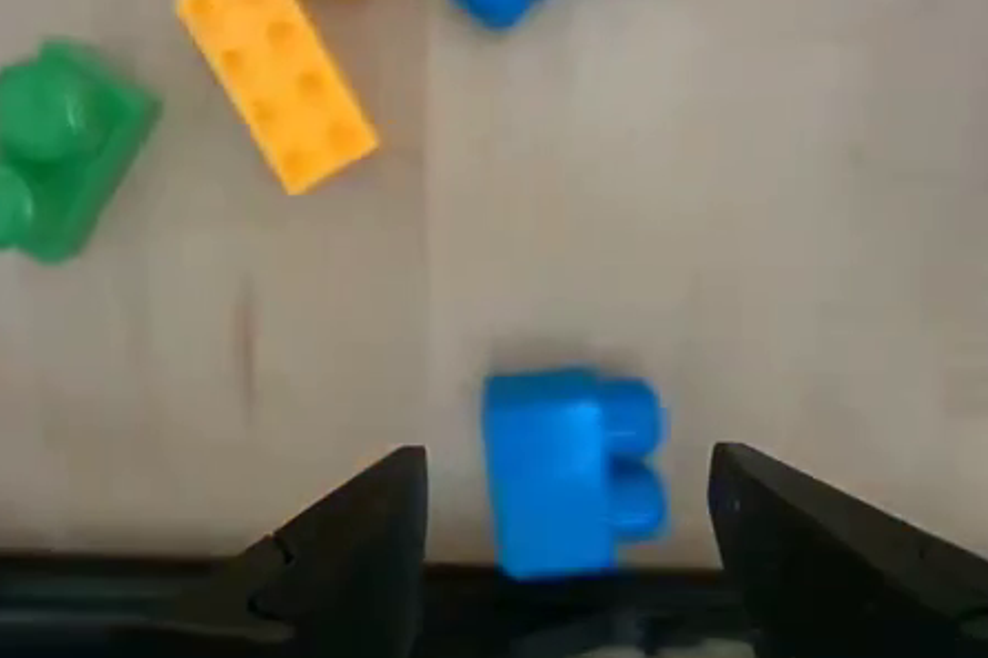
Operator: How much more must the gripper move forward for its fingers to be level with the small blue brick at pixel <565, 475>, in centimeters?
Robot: Around 10.1 cm
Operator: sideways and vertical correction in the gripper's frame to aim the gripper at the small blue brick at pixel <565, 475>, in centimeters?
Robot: Right: 1.1 cm, down: 6.0 cm
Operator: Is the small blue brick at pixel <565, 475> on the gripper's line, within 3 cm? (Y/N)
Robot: N
